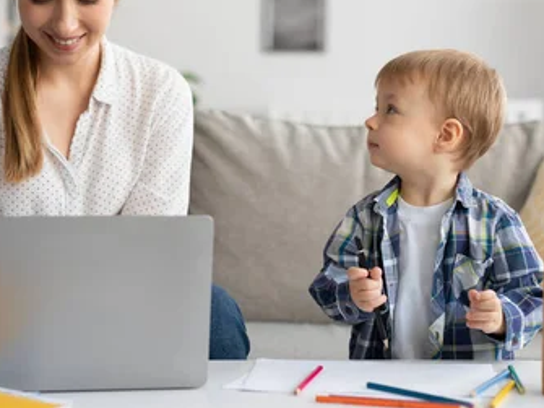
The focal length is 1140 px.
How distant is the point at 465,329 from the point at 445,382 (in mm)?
295

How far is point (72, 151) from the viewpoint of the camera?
165 centimetres

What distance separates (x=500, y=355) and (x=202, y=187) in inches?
40.2

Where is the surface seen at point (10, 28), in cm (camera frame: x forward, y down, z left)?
(532, -83, 123)

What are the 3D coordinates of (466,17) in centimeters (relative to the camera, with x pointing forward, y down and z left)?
(525, -85, -89)

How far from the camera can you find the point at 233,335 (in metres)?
1.52

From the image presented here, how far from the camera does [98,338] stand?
3.84ft

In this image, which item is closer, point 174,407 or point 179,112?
point 174,407

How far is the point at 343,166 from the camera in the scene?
2449mm

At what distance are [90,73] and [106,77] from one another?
36 mm

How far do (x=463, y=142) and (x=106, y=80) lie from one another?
53cm

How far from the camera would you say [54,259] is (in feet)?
3.75

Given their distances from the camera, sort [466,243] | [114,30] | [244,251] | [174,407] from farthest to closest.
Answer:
1. [114,30]
2. [244,251]
3. [466,243]
4. [174,407]

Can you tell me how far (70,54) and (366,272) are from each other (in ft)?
1.79

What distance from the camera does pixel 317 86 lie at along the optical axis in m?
5.30

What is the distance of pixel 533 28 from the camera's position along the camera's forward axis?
5.27 metres

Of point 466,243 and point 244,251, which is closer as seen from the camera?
point 466,243

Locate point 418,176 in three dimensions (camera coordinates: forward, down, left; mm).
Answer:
(1601, -39, -203)

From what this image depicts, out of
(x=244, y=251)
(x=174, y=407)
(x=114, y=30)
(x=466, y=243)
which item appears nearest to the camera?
(x=174, y=407)

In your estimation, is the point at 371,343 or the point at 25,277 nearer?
the point at 25,277

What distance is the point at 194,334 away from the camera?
1.20 meters

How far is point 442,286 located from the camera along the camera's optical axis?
5.11ft

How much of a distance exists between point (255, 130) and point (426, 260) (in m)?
0.97
